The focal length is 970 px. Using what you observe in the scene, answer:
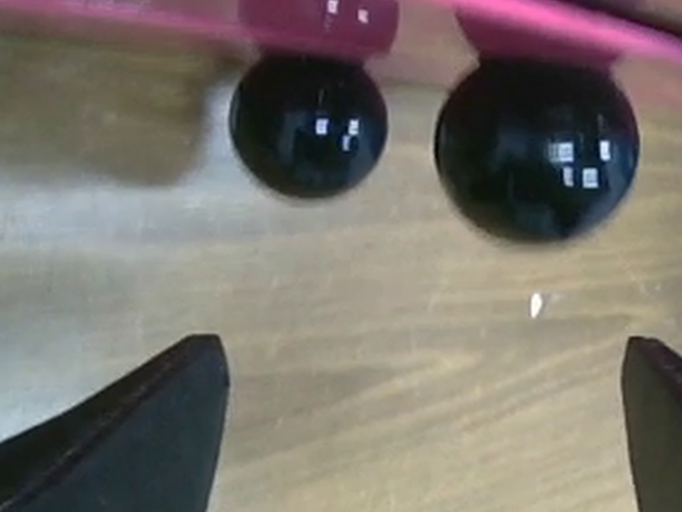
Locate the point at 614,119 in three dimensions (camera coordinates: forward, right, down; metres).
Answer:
(0.133, 0.039, -0.019)

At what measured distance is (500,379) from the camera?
0.287 m

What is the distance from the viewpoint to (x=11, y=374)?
19.9 cm

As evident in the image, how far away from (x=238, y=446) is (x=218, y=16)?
0.125 m

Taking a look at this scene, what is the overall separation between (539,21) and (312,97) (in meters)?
0.075

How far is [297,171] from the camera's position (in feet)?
0.596

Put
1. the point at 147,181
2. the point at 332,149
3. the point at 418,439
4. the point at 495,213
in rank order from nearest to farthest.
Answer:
1. the point at 495,213
2. the point at 332,149
3. the point at 147,181
4. the point at 418,439

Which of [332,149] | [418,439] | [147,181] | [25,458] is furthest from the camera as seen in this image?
[418,439]

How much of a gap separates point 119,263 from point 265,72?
0.184ft

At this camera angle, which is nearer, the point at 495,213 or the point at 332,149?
the point at 495,213

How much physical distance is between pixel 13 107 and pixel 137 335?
0.054 m

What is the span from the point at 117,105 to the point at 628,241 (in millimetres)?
183

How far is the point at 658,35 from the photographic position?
0.379 feet

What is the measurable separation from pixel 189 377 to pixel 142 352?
0.085m

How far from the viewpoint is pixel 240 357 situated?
9.07 inches

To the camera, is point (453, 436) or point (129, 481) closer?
point (129, 481)

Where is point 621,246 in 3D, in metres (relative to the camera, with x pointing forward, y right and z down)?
(0.314, 0.093, -0.003)

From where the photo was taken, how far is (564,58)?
0.129m

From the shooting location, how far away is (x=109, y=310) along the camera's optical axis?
209 mm

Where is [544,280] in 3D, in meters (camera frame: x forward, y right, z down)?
(0.293, 0.063, 0.008)

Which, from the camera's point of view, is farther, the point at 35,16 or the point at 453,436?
the point at 453,436

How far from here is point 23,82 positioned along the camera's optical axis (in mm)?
192

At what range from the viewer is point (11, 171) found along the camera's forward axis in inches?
7.58
